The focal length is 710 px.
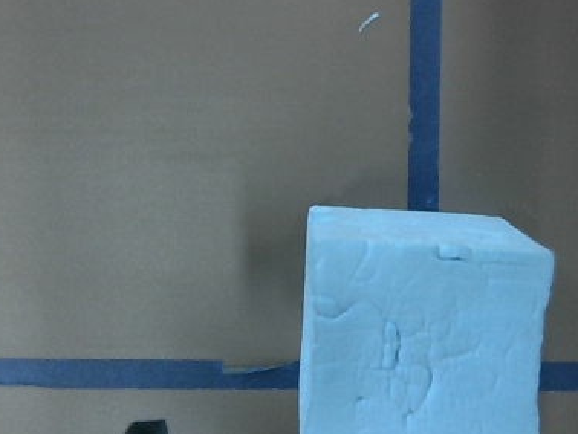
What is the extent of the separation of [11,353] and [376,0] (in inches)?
6.38

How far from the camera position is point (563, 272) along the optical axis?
8.81 inches

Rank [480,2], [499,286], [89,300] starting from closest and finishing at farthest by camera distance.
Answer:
[499,286], [480,2], [89,300]

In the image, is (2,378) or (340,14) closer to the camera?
(340,14)

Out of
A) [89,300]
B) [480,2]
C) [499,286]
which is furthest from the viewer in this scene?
[89,300]

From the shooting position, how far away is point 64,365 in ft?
0.775

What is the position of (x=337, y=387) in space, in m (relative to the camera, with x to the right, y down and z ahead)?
(0.012, 0.041, 0.171)

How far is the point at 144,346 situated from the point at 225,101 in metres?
0.083

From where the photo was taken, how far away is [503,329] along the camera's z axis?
6.58 inches

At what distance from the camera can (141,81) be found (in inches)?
8.70

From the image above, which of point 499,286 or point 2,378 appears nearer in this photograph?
point 499,286

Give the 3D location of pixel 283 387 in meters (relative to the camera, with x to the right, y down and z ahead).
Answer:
(-0.002, 0.055, 0.234)

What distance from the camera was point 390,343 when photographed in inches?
6.68

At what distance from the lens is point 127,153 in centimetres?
22.5

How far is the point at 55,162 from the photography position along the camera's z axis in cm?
22.6

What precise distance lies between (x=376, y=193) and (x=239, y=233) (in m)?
0.045

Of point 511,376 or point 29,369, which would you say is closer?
point 511,376

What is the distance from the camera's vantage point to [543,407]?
9.08 inches

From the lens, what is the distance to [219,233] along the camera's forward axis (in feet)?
0.746

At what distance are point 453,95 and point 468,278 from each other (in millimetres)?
73

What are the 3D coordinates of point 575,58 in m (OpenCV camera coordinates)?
(0.089, -0.049, 0.213)

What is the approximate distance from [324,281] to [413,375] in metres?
0.031
